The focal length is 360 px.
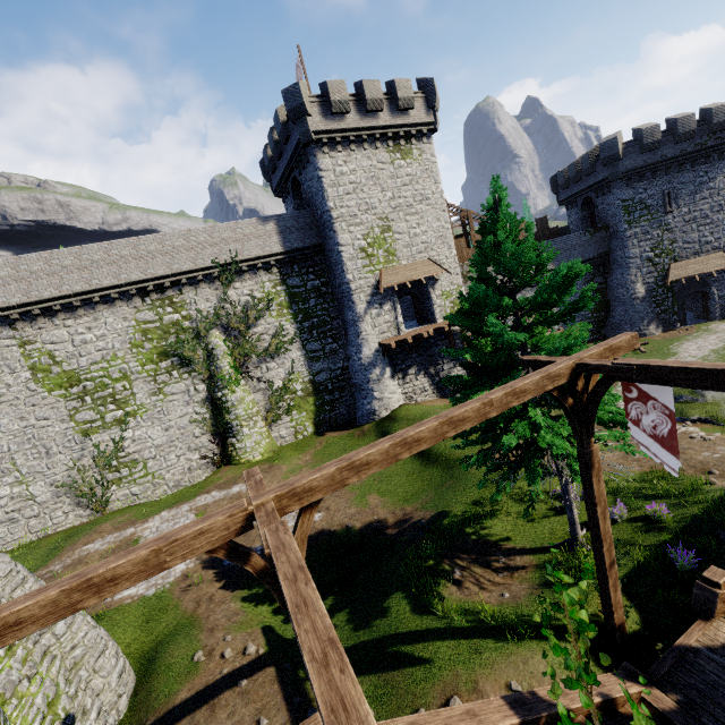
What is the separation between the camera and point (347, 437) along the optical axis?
26.5m

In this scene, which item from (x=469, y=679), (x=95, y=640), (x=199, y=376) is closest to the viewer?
(x=469, y=679)

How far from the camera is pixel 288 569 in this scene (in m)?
3.25

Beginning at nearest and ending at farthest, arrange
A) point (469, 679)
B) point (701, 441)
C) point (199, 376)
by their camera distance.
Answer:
point (469, 679), point (701, 441), point (199, 376)

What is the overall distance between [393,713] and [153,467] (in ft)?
71.1

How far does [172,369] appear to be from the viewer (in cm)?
2406

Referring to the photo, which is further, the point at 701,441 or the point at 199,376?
the point at 199,376

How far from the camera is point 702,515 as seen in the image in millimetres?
10656

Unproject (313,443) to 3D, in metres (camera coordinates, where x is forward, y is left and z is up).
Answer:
(26.81, 3.64, -5.99)

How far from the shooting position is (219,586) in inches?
554

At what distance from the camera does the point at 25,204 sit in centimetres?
7662

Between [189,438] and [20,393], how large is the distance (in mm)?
9471

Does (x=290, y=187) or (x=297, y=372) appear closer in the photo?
(x=297, y=372)

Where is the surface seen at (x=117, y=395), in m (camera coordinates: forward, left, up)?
(22.91, 15.50, -2.11)

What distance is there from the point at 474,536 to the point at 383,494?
20.7ft

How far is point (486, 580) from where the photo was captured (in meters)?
11.0

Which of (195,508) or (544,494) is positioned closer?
(544,494)

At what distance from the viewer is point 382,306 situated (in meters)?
26.6

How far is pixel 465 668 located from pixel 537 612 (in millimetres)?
2225

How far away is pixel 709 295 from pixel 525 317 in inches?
1297

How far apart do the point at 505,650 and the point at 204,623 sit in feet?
32.0

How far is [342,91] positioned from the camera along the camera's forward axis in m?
23.4

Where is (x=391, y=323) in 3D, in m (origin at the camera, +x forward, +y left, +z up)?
(26.97, -2.15, 2.91)
